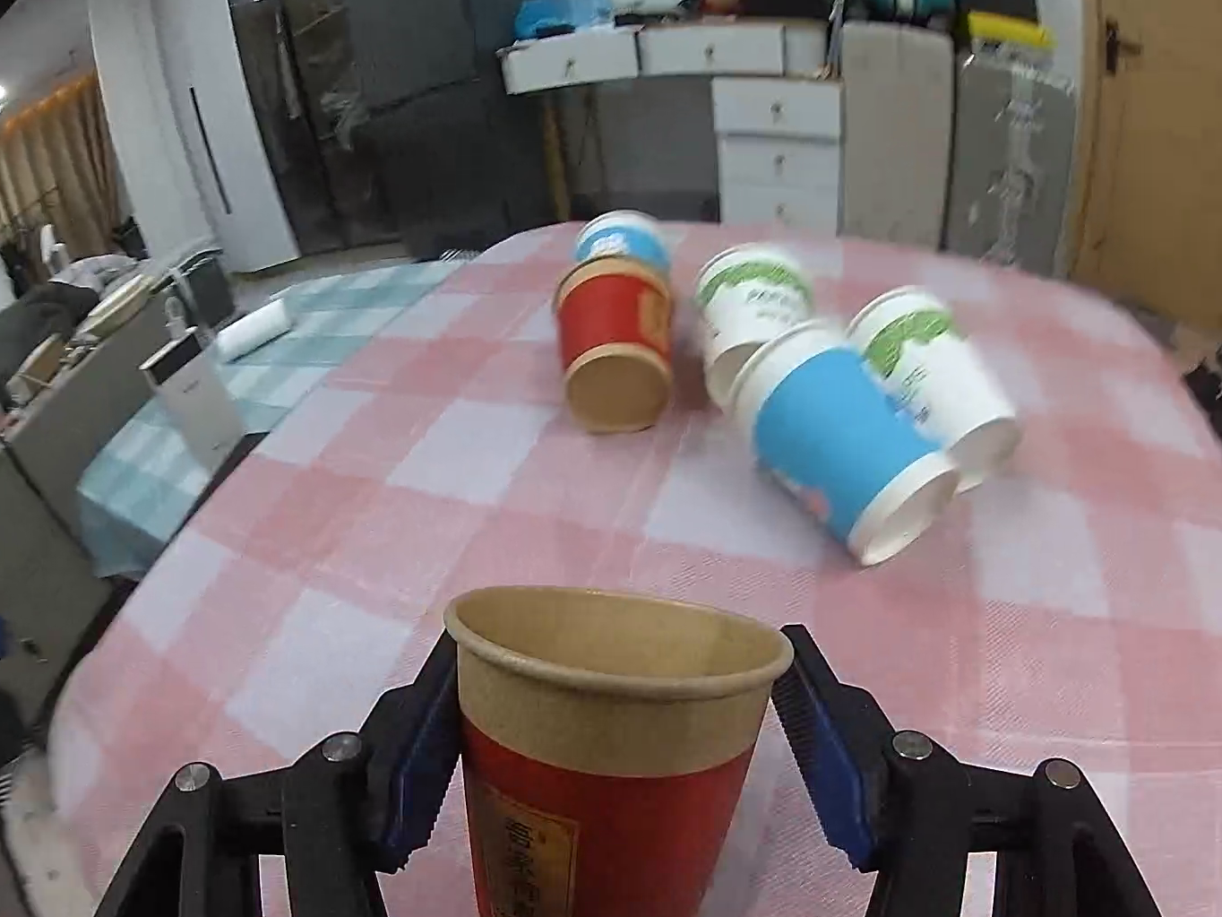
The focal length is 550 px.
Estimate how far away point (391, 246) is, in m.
1.993
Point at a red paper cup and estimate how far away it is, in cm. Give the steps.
Location: (611, 306)
Endpoints: (561, 345), (670, 345)
Size in the image = 670 - 561 = 109 px
True size: about 5.5 cm
Distance from the camera = focal length * true size / size in the image = 550 * 5.5 / 109 = 27.8 cm
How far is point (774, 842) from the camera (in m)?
0.142
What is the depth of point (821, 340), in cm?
20.6
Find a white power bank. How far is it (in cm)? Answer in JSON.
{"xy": [184, 375], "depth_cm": 40.6}
